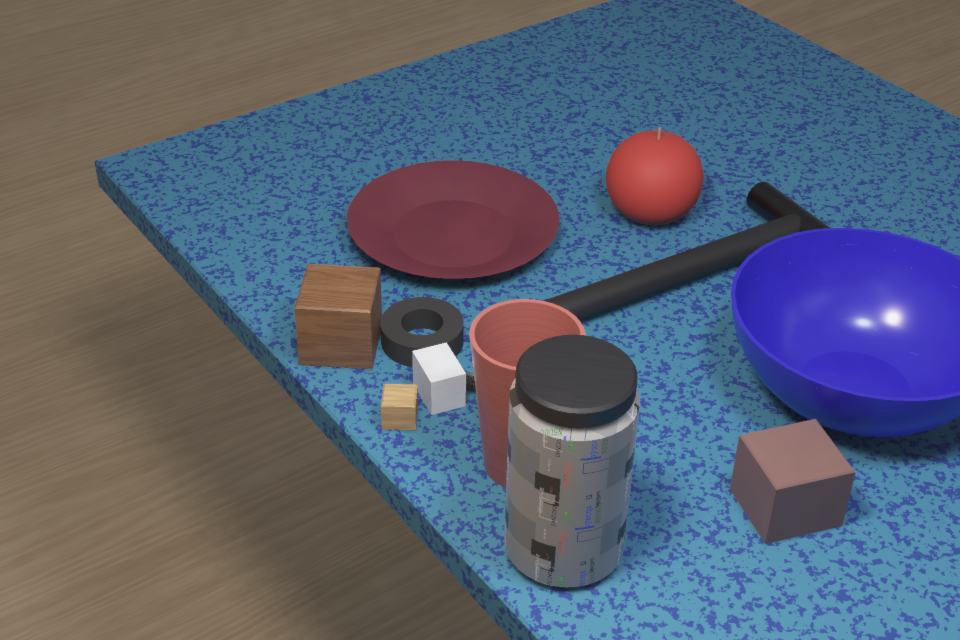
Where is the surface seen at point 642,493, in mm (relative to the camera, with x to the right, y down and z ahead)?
(109, 116, 932)

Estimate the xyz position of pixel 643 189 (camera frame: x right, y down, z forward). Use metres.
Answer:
(0.134, -0.107, 1.139)

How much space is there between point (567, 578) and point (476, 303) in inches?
11.89

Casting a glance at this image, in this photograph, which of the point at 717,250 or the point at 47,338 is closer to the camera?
the point at 717,250

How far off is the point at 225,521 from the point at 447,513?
2.933 feet

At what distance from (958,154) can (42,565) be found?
1.143 meters

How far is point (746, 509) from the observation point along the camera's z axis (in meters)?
0.914

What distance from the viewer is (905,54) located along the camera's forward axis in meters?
2.786

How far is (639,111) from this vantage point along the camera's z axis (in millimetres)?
1341

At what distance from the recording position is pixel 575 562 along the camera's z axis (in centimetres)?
84.5

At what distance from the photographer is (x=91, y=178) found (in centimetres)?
237.6

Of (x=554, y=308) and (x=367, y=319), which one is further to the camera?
(x=367, y=319)

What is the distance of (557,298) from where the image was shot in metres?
1.059

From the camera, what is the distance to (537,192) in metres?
1.189

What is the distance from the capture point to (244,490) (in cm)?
179.2

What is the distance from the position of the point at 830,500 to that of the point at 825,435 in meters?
0.043
